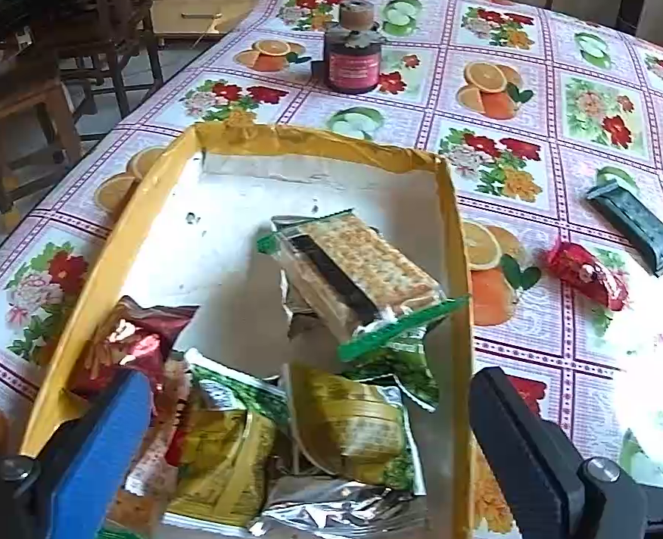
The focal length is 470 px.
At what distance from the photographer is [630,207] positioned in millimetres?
316

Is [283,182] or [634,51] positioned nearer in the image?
[283,182]

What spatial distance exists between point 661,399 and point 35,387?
36.1cm

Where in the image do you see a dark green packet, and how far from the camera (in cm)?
(637, 225), 30.2 cm

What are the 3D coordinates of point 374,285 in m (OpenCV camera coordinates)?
(0.018, 0.007, 0.199)

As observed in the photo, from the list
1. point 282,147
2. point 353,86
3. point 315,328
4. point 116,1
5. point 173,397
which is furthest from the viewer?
point 116,1

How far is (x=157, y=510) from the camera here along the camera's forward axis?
16.4 cm

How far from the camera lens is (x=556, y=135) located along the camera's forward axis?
39.3 centimetres

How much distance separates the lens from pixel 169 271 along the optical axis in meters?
0.271

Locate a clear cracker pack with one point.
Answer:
[357,267]

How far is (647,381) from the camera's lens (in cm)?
23.0

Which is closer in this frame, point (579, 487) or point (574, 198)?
point (579, 487)

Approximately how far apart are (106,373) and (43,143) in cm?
178.9

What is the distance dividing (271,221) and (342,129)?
128mm

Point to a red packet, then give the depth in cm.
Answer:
(588, 274), 26.4 cm

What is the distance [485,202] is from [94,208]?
286 mm

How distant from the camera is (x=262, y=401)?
0.578ft

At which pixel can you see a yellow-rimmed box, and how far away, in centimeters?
(452, 237), 26.6 centimeters

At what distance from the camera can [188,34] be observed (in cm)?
206.0

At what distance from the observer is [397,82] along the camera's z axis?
0.444 m

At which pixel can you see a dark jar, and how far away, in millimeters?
[353,51], 391 millimeters

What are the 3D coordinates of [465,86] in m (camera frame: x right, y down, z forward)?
(0.138, -0.183, 0.433)
